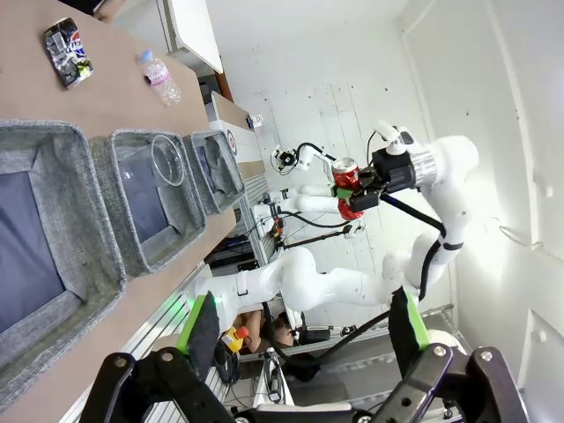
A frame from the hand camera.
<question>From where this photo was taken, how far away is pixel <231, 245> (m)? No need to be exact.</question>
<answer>about 2.50 metres</answer>
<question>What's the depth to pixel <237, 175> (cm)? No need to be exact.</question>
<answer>about 103 centimetres</answer>
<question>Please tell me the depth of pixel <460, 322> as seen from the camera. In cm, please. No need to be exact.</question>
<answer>about 351 centimetres</answer>
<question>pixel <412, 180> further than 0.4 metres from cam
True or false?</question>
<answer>true</answer>
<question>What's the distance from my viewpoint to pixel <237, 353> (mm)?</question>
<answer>about 1135 millimetres</answer>
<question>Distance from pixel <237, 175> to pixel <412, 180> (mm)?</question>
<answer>about 599 millimetres</answer>
